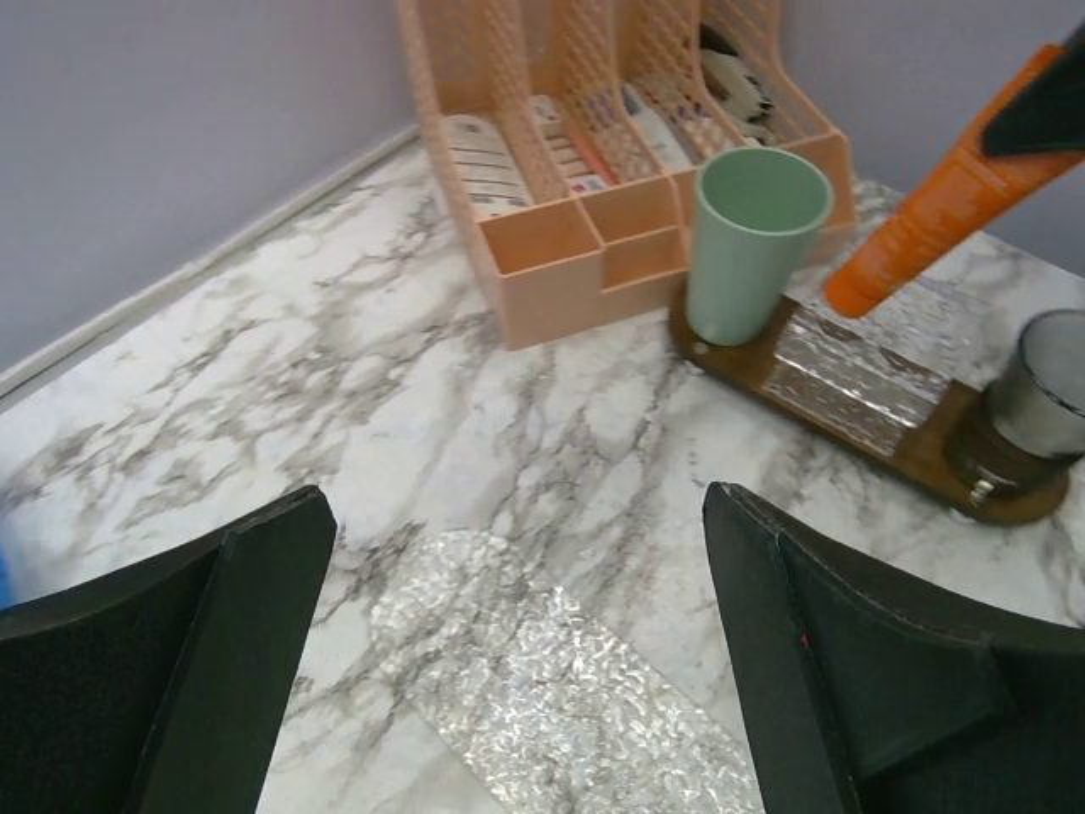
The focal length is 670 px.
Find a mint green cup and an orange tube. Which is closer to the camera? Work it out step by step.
Mint green cup: pixel (763, 195), depth ≈ 47.3 cm
Orange tube: pixel (970, 187), depth ≈ 27.8 cm
Depths: 27.8 < 47.3
Closer to the camera: orange tube
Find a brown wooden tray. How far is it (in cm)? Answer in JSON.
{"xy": [918, 462], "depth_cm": 46.2}
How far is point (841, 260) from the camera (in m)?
0.600
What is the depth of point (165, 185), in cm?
56.8
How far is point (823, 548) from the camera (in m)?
0.102
